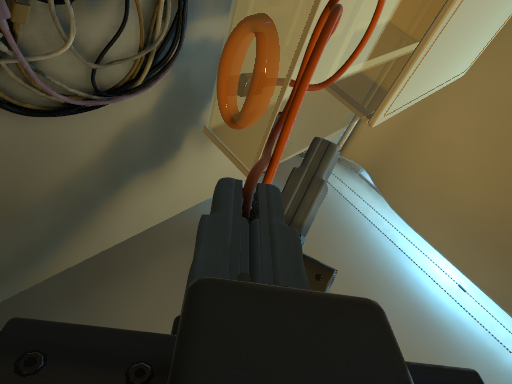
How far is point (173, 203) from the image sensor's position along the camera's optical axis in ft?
1.93

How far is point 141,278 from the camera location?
2.217 ft

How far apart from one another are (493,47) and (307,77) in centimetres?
61.6

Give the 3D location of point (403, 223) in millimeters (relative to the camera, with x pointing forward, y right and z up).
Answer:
(987, 400, -86)

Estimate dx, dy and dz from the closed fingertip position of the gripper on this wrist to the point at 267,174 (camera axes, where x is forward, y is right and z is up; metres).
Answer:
(0.057, 0.012, 0.017)

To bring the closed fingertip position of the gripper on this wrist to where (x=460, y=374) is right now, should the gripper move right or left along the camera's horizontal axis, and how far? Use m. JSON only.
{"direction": "right", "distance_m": 0.048}

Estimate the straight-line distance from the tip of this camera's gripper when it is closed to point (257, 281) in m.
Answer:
0.06

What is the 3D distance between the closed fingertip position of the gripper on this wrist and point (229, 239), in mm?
45

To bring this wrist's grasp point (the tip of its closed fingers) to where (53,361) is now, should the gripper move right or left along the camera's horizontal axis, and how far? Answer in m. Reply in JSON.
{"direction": "left", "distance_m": 0.029}

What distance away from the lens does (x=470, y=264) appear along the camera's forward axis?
2.693 feet

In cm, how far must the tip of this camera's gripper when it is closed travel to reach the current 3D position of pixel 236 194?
2.0

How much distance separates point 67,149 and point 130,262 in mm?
377

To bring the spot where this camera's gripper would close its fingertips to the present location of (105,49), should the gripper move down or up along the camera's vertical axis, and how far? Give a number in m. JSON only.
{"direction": "up", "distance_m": 0.126}

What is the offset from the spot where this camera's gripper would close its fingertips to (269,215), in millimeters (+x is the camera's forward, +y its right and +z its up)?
(-27, 10, -1)

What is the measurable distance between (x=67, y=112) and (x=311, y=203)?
224 mm

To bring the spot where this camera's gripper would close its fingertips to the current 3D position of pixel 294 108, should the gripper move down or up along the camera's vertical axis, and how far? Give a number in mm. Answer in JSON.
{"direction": "up", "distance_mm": 54}

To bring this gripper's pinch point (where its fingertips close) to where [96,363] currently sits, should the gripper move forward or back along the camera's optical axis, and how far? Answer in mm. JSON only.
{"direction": "back", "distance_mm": 96}

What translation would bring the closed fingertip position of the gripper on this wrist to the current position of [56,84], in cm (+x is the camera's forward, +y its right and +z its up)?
(14.0, -15.8, 9.5)

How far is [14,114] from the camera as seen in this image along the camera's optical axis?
295 millimetres

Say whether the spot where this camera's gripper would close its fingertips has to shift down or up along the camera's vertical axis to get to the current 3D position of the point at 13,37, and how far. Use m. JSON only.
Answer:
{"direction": "up", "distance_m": 0.114}
